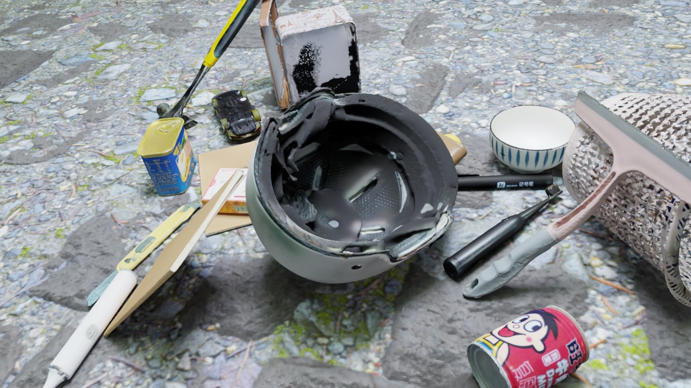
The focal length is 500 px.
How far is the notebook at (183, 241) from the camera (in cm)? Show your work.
Edges: (239, 168), (124, 320)
True span across the line of sight ≈ 21.7 cm
Apparent span = √((239 - 124)² + (320 - 168)²) = 191 px
Distance = focal length · true span / apparent span = 500 · 21.7 / 191 = 56.8 cm
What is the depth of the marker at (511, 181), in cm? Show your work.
Edges: (457, 182), (553, 181)
True span across the line of sight ≈ 13.5 cm
Apparent span = √((553 - 457)² + (182 - 181)²) = 96 px
Distance = focal length · true span / apparent span = 500 · 13.5 / 96 = 70.3 cm
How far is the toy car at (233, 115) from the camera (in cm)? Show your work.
Edges: (227, 91), (248, 138)
True span across the line of sight ≈ 9.4 cm
Apparent span = √((248 - 227)² + (138 - 91)²) = 51 px
Distance = focal length · true span / apparent span = 500 · 9.4 / 51 = 92.2 cm
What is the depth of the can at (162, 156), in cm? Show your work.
Edges: (166, 118), (166, 195)
True span across the line of sight ≈ 12.3 cm
Apparent span = 195 - 118 = 77 px
Distance = focal length · true span / apparent span = 500 · 12.3 / 77 = 79.9 cm
